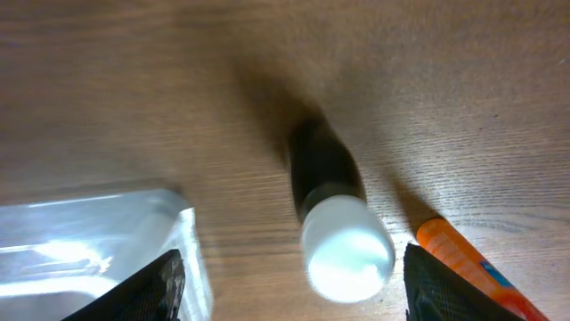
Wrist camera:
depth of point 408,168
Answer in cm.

20.1

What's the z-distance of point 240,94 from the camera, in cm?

18.3

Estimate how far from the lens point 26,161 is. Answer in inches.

7.7

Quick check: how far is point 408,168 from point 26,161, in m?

0.263

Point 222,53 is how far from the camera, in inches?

6.9

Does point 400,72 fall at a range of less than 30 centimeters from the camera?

yep

